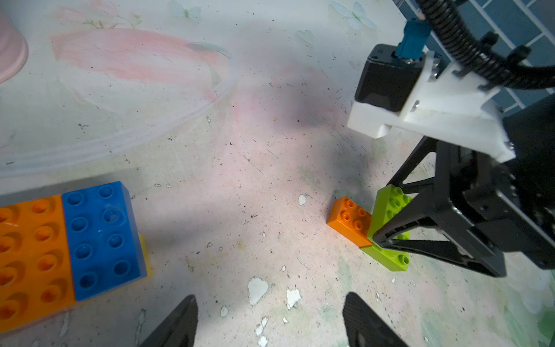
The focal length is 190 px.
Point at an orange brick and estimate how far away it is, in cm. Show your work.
Location: (349, 217)
Endpoints: (344, 236), (363, 209)
Span in pixels = sqrt((363 - 344)^2 + (236 - 209)^2) = 33 px
Actual span: about 3.5 cm
Distance = focal length * actual span / span in pixels = 190 * 3.5 / 33 = 20.2 cm
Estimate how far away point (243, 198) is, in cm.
20.0
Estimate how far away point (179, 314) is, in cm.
7.8
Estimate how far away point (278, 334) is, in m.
0.168
